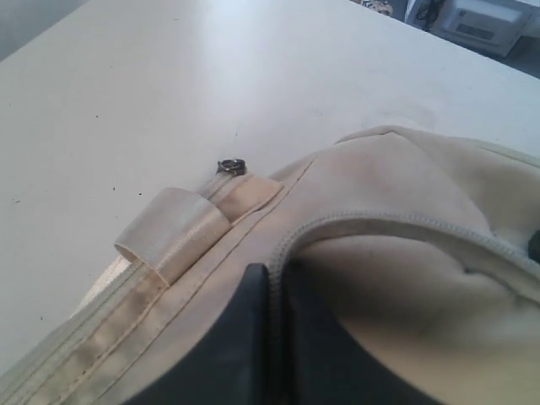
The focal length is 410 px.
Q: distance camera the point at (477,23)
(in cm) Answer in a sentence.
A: From the viewpoint of this photo, the point at (477,23) is 141.8 centimetres away.
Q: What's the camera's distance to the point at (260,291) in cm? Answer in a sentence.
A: Seen from the camera, the point at (260,291) lies at a depth of 9.7 centimetres.
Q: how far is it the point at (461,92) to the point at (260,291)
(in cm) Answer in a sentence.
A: From the point at (461,92) to the point at (260,291) it is 47.8 centimetres.
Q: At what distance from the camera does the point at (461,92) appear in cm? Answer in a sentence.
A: The depth at the point at (461,92) is 49.5 centimetres.
